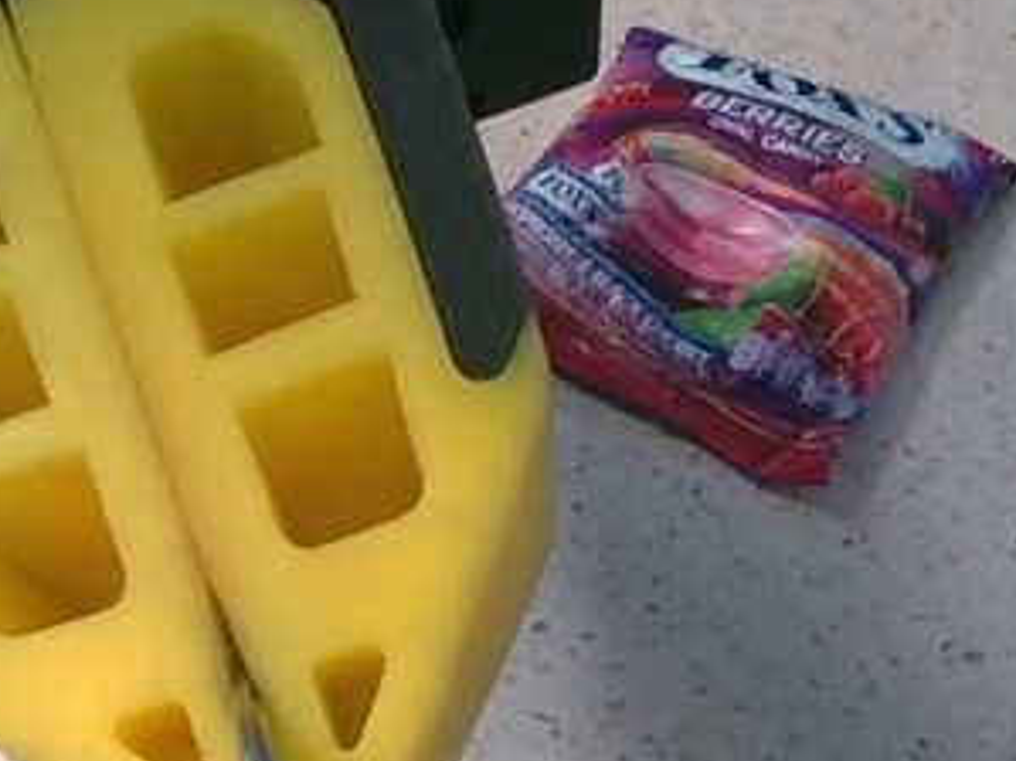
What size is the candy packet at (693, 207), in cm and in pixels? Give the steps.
Real size ~ 11.4 cm
Opposite edges: (569, 129), (905, 342)
Apparent size = sqrt((905 - 569)**2 + (342 - 129)**2) = 398 px
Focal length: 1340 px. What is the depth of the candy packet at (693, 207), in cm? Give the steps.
Distance = focal length * real size / apparent size = 1340 * 11.4 / 398 = 38.4 cm
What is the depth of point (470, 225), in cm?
8.5
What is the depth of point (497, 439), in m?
0.085
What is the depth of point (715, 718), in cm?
30.9
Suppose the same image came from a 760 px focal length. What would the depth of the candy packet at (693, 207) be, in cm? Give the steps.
Distance = focal length * real size / apparent size = 760 * 11.4 / 398 = 21.8 cm
